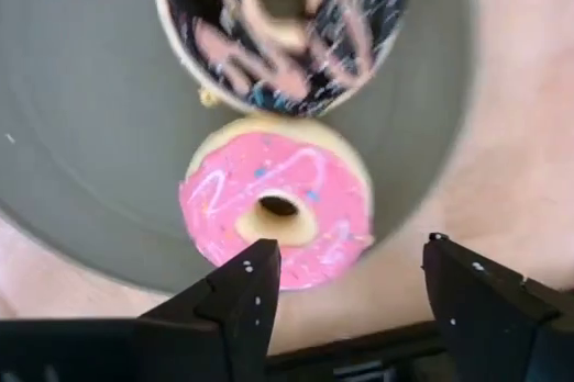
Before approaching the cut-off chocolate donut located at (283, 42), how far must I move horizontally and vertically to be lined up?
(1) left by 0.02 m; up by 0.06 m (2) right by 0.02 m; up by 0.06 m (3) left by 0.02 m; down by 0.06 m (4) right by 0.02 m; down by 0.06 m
1
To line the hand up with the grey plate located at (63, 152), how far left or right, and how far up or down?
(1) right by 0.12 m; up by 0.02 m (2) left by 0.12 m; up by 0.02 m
2
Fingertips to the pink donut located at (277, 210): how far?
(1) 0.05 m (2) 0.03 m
1
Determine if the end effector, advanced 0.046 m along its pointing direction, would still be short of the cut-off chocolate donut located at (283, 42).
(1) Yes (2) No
2
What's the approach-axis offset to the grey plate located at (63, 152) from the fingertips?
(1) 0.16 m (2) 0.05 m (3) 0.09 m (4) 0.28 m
2
